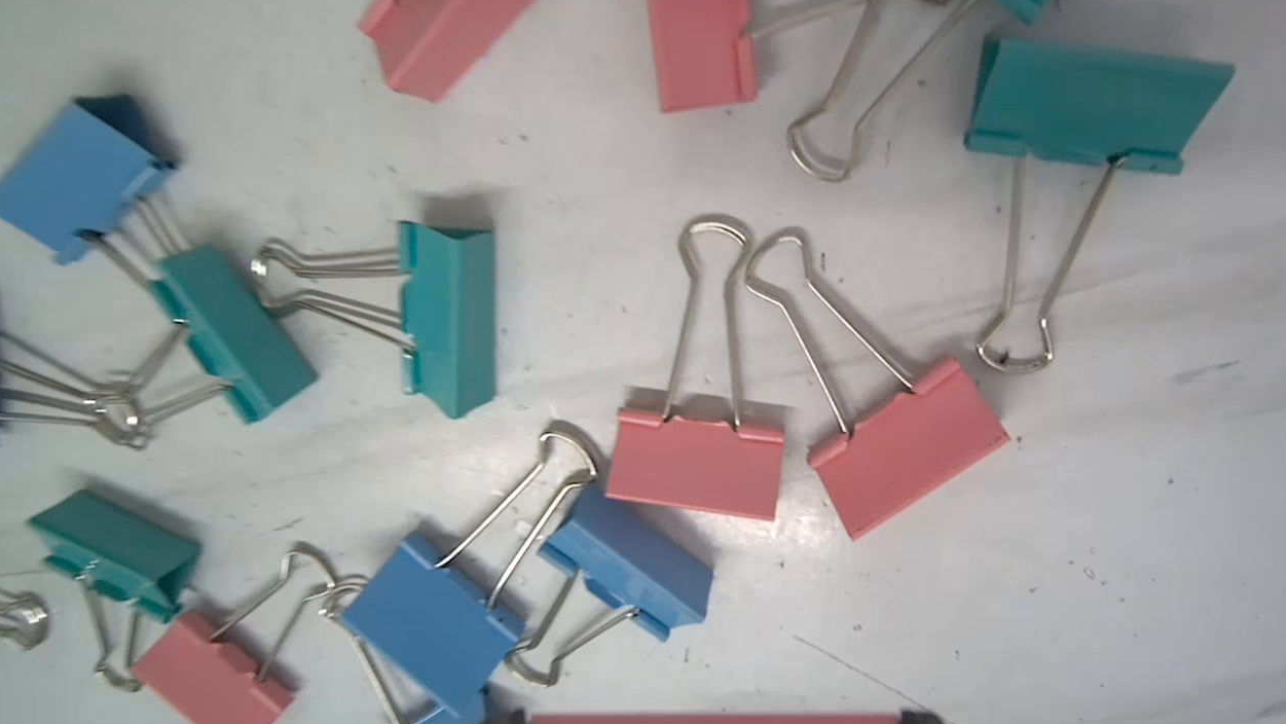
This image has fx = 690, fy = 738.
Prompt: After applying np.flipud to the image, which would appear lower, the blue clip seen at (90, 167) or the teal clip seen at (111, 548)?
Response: The blue clip

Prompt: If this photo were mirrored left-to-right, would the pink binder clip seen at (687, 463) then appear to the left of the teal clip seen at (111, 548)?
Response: Yes

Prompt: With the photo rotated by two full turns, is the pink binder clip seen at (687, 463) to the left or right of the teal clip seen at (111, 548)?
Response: Right

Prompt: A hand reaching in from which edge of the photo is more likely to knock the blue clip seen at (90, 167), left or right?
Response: Left

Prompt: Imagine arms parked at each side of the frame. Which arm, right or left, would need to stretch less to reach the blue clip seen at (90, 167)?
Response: Left

